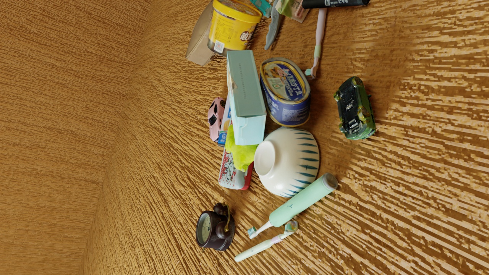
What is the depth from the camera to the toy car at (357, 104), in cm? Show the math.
Edges: (350, 77), (361, 139)
Physical span across the view ~ 8.5 cm
Apparent span = sqrt((361 - 350)**2 + (139 - 77)**2) = 63 px
Focal length ~ 350 px
Distance from the camera = focal length * physical span / apparent span = 350 * 8.5 / 63 = 47.2 cm
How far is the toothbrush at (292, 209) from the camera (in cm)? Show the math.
Edges: (250, 238), (335, 177)
Physical span across the view ~ 16.8 cm
Apparent span = sqrt((335 - 250)**2 + (238 - 177)**2) = 105 px
Distance from the camera = focal length * physical span / apparent span = 350 * 16.8 / 105 = 56.0 cm
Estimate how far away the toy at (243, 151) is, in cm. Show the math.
Edges: (231, 124), (244, 171)
Physical span across the view ~ 9.1 cm
Apparent span = sqrt((244 - 231)**2 + (171 - 124)**2) = 49 px
Distance from the camera = focal length * physical span / apparent span = 350 * 9.1 / 49 = 65.0 cm
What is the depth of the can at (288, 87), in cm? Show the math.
Edges: (277, 57), (295, 127)
Physical span across the view ~ 12.2 cm
Apparent span = sqrt((295 - 277)**2 + (127 - 57)**2) = 72 px
Distance from the camera = focal length * physical span / apparent span = 350 * 12.2 / 72 = 59.3 cm
